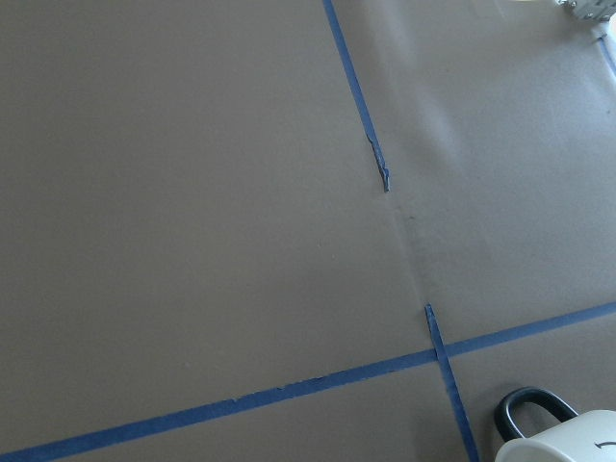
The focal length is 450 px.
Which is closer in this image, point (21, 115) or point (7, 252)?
point (7, 252)

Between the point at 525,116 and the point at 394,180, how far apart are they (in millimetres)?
202

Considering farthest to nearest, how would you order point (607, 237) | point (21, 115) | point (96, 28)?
1. point (607, 237)
2. point (96, 28)
3. point (21, 115)

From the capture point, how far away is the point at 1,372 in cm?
26.9

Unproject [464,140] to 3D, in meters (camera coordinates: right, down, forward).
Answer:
(0.160, -0.095, 0.458)

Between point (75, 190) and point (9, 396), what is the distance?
0.14 meters

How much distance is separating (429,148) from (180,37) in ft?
0.84

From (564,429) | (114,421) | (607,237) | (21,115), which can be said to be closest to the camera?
(114,421)

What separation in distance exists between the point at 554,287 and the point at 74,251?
0.41 meters

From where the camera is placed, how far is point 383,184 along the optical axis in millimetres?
408

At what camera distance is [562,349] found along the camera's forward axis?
39.7cm

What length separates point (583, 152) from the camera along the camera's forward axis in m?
0.51

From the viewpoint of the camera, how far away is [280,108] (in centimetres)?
40.6

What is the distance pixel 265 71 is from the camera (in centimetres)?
41.7

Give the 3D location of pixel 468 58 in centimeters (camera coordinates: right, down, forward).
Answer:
(18.2, -19.9, 50.7)

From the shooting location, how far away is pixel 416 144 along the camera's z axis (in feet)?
1.43

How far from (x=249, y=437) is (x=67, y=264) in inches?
6.67

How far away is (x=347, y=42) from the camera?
462 millimetres

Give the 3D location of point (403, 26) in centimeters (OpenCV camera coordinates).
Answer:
(10.6, -22.9, 49.6)

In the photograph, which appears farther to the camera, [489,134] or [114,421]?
[489,134]

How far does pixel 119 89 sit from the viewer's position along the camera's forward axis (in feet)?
1.20

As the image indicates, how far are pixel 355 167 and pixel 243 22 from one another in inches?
7.10
